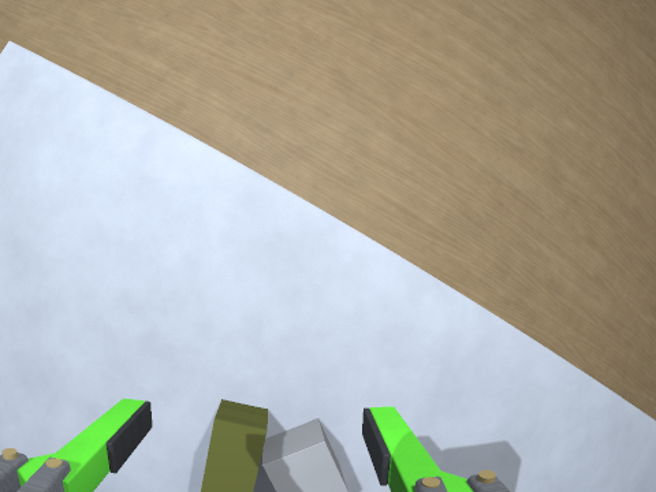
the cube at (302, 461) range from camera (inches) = 10
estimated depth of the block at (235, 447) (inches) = 10
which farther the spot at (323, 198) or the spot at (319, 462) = spot at (323, 198)
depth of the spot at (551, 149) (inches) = 43
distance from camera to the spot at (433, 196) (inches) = 41
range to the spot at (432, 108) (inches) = 42
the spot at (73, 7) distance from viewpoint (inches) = 37
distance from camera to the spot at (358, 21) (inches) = 41
